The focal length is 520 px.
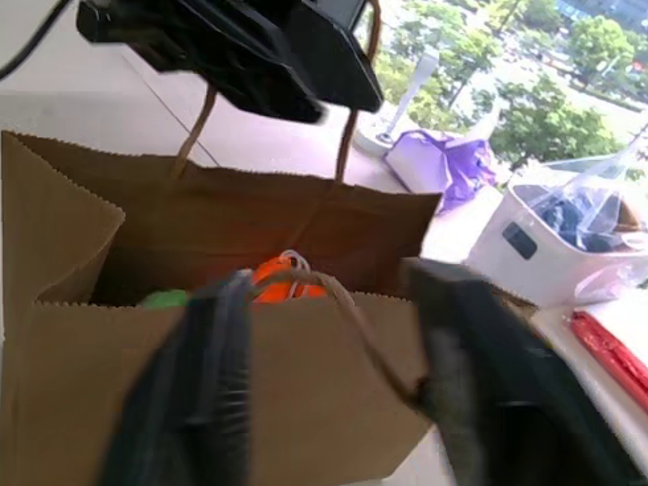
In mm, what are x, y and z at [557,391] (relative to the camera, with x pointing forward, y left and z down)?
(70, -30, 19)

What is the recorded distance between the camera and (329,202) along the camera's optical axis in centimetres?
24.3

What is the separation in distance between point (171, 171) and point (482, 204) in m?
0.53

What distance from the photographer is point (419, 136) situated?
62.1 centimetres

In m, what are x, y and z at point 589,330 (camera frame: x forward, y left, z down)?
(0.518, -0.249, 0.083)

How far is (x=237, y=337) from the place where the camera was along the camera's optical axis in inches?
3.18

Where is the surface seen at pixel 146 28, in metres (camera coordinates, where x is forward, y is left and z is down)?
(0.186, 0.064, -0.078)

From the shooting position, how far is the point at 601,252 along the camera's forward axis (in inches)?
19.62

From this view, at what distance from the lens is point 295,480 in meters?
0.26

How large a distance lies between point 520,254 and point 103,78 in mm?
433

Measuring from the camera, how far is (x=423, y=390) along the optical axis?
9.1 centimetres

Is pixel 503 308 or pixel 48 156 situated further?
pixel 48 156

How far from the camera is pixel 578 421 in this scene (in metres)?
0.07

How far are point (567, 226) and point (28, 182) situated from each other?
18.85 inches

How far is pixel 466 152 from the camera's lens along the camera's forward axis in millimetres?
617

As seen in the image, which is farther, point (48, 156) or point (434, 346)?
point (48, 156)

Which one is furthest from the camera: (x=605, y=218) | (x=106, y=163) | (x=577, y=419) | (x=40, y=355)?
(x=605, y=218)

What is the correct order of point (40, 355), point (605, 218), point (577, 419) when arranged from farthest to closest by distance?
point (605, 218)
point (40, 355)
point (577, 419)

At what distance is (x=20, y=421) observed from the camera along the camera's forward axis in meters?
0.15

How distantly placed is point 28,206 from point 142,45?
0.08m

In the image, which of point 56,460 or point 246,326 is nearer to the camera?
point 246,326

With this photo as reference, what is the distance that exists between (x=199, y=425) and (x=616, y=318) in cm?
56.1

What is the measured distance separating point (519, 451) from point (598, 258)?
460mm
